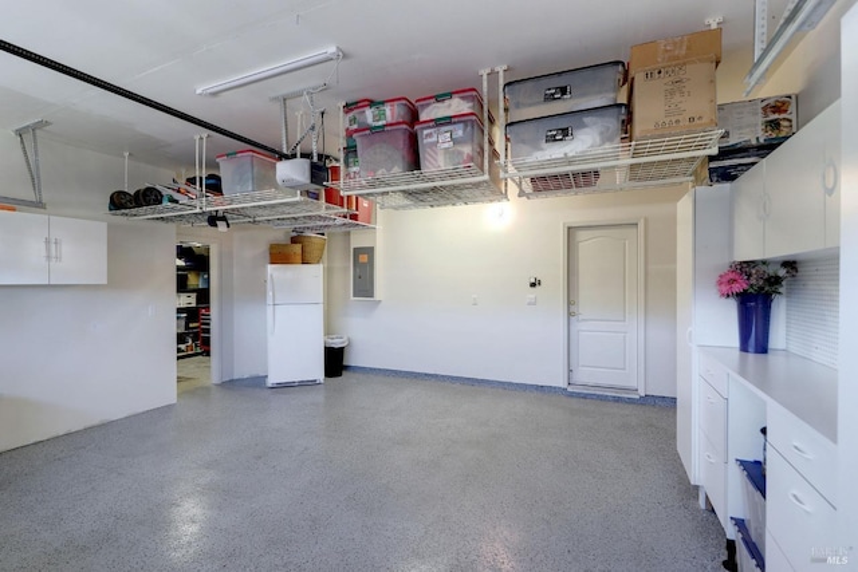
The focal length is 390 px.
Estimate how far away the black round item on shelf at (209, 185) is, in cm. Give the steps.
Opposite edges: (185, 183), (221, 183)
True span: about 34.3 cm
Span in pixels = 221 - 185 = 36 px
Depth = focal length * true span / span in pixels = 390 * 34.3 / 36 = 371.6 cm
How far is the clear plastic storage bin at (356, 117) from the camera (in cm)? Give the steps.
Opposite edges: (349, 102), (349, 135)
True span: about 22.3 cm
Span in pixels = 135 - 102 = 33 px
Depth = focal length * true span / span in pixels = 390 * 22.3 / 33 = 263.5 cm
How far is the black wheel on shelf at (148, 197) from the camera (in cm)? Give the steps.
Opposite edges: (133, 196), (163, 196)
True span: about 27.9 cm
Span in pixels = 163 - 133 = 30 px
Depth = focal length * true span / span in pixels = 390 * 27.9 / 30 = 362.7 cm
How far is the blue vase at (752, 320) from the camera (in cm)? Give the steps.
Opposite edges: (754, 293), (753, 353)
True span: about 34.6 cm
Span in pixels = sqrt((754 - 753)^2 + (353 - 293)^2) = 60 px
Depth = focal length * true span / span in pixels = 390 * 34.6 / 60 = 224.9 cm
